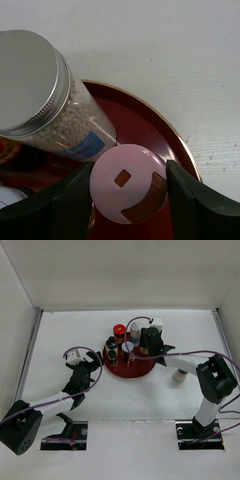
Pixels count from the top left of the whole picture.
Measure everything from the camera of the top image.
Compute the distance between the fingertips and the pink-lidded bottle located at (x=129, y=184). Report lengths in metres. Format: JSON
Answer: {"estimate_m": 0.026}
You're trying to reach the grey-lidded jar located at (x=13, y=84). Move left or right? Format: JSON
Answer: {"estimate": "left"}
